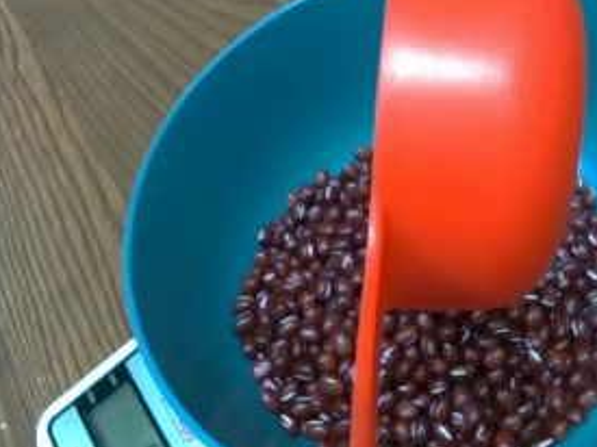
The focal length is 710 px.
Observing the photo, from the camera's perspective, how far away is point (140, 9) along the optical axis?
0.411 meters

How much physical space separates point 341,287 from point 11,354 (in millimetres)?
169

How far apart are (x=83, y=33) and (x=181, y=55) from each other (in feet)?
0.218

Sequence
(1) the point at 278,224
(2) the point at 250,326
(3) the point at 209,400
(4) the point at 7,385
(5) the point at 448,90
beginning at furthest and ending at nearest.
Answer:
(4) the point at 7,385, (1) the point at 278,224, (2) the point at 250,326, (3) the point at 209,400, (5) the point at 448,90

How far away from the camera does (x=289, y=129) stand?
24.4cm

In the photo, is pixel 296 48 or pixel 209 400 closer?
pixel 209 400

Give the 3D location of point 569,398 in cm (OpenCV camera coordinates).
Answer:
(7.7, 5.0, 19.1)

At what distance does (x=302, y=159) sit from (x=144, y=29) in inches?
7.51

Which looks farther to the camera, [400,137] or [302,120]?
[302,120]

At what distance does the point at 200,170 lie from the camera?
0.223 m

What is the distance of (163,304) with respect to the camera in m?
0.195

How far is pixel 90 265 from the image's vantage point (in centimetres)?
32.7

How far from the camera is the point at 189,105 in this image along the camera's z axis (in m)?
0.218

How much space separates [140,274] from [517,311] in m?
0.108

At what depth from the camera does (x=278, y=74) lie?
233 millimetres

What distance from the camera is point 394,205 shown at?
0.328ft

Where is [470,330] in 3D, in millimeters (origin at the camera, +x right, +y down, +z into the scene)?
(51, 32, 202)

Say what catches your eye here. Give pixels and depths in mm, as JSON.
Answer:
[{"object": "red plastic scoop", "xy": [480, 116], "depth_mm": 96}]
